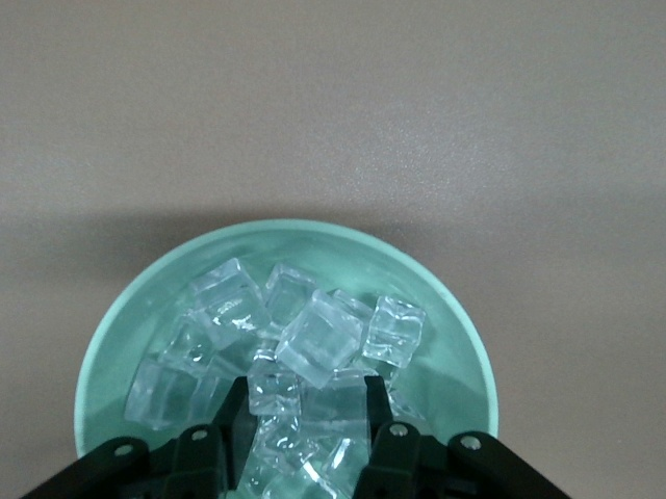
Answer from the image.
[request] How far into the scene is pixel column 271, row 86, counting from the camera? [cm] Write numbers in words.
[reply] Sixteen centimetres
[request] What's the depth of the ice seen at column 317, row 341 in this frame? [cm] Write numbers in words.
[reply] Fifteen centimetres
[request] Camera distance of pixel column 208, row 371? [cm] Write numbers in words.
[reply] Fifteen centimetres
